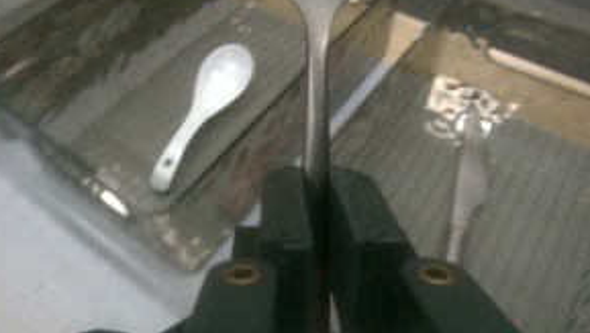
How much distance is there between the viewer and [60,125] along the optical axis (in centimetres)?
33.5

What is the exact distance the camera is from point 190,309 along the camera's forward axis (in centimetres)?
25.5

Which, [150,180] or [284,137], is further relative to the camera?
[150,180]

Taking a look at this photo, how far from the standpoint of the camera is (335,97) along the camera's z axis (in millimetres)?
333

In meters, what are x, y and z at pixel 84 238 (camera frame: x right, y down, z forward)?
(-0.137, 0.046, 0.282)

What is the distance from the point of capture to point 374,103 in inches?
10.58

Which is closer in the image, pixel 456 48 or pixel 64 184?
pixel 64 184

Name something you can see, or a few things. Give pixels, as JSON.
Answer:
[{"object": "metal fork", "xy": [317, 39]}]

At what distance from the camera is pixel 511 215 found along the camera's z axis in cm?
29.6

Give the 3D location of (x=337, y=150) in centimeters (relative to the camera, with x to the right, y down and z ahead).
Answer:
(2.3, -0.9, 24.7)

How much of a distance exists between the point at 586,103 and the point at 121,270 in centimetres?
33.4

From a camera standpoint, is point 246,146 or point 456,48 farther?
point 456,48

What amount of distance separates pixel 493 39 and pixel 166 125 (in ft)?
0.82

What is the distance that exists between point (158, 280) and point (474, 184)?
0.716 ft

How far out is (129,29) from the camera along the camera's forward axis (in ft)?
1.22

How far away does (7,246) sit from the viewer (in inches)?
10.90

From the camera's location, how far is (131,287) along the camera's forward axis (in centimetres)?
26.3

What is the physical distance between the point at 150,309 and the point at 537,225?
249 millimetres
